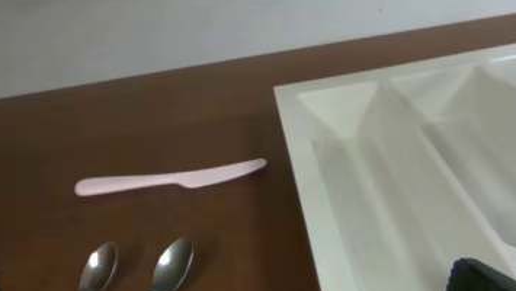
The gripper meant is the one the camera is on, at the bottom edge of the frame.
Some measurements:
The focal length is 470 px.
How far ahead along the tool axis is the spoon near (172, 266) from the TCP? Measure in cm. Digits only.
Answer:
16.9
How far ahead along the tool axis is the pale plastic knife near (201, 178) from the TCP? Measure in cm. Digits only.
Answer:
27.6
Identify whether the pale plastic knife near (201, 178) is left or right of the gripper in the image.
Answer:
left
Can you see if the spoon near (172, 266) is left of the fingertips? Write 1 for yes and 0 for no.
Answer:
1
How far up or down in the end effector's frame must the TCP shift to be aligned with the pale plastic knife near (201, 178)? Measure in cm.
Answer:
down: 15.4
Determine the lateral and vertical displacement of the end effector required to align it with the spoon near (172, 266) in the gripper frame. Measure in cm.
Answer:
left: 3.6, down: 15.4
